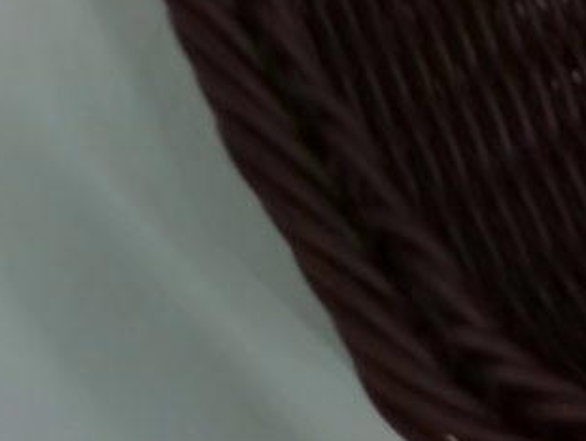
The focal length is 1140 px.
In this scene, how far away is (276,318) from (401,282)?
101mm

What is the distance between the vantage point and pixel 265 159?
15.3 centimetres

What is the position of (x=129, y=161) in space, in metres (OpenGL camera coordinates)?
(-0.037, 0.013, -0.255)

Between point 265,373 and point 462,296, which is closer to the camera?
point 462,296

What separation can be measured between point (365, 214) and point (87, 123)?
5.00 inches

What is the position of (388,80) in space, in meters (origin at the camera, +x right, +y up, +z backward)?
(0.021, 0.032, -0.264)

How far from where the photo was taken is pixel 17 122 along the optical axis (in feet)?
0.84

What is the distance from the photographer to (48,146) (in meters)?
0.25

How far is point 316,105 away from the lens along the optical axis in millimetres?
152

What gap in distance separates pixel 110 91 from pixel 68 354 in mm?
66

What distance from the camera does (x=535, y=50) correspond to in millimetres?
273

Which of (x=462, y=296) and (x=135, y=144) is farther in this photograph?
(x=135, y=144)

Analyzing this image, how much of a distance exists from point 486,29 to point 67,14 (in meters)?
0.10

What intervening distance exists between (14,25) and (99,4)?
2.1 centimetres

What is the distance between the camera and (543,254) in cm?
25.0

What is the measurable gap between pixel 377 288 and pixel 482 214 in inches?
4.51

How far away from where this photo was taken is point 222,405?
0.23 meters

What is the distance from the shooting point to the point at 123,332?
235 mm

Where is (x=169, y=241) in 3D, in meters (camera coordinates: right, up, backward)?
(-0.027, -0.004, -0.247)

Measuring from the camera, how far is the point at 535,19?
0.28m
